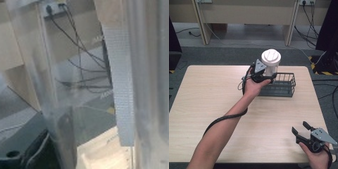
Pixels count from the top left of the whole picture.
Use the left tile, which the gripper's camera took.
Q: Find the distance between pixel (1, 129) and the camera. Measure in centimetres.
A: 163.5 centimetres
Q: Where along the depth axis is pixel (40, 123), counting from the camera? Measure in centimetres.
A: 8.8 centimetres
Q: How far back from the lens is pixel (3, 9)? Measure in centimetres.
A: 141.9 centimetres
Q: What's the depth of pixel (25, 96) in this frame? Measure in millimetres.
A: 1826 millimetres
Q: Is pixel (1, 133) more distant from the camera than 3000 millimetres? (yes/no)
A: No
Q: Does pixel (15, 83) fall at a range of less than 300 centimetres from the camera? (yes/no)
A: Yes
